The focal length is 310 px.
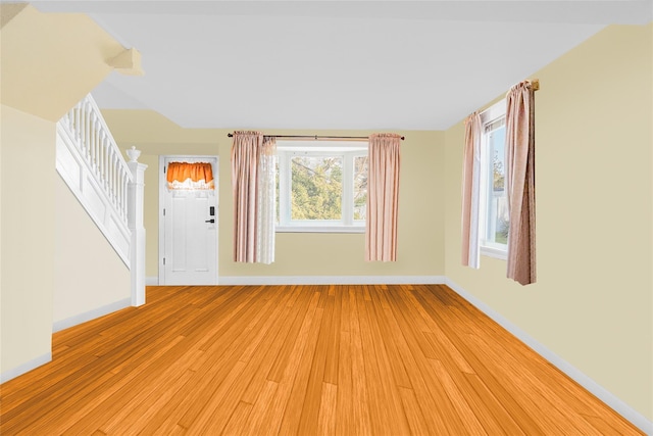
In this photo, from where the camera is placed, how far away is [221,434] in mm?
1525

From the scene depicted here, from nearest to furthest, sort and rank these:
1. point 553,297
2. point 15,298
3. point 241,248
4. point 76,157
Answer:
point 15,298 → point 553,297 → point 76,157 → point 241,248

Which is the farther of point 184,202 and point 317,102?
point 184,202

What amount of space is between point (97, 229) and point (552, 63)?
14.4 feet

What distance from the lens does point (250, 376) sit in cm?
207

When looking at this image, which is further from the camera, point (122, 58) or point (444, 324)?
point (444, 324)

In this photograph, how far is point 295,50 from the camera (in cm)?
230

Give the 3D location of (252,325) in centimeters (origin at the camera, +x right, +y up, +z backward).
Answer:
(-73, -106, -303)

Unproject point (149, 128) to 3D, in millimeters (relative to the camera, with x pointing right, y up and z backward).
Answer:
(-2645, 1342, -4594)

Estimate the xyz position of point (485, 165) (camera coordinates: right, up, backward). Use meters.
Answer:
(1.80, 0.59, -3.48)

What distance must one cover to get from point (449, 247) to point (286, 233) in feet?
8.12

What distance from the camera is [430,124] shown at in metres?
4.33

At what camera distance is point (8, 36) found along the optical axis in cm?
163

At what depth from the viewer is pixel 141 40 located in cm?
218

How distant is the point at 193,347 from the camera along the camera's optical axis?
2.51m

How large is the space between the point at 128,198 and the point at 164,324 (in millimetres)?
1532

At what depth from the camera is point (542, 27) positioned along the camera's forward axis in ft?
6.49

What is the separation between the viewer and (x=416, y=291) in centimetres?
431

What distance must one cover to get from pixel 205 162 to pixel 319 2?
3735 millimetres

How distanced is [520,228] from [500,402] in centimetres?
133

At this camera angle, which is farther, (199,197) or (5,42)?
(199,197)

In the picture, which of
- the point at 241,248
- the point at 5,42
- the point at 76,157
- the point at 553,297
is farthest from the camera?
the point at 241,248

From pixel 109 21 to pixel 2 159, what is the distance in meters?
1.08
